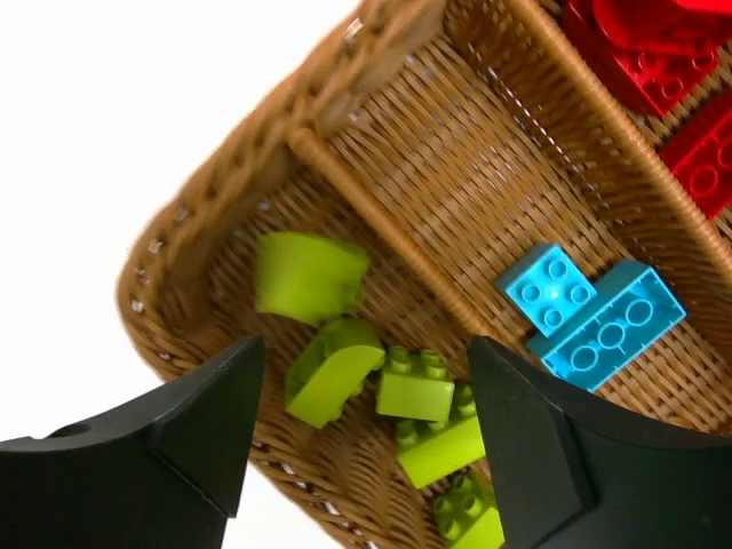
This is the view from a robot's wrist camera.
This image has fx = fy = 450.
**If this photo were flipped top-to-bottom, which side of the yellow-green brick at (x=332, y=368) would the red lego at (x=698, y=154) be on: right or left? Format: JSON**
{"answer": "right"}

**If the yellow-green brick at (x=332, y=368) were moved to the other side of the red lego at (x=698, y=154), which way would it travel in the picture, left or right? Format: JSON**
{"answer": "right"}

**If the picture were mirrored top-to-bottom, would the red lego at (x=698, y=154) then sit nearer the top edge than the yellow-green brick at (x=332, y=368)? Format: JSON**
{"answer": "no"}

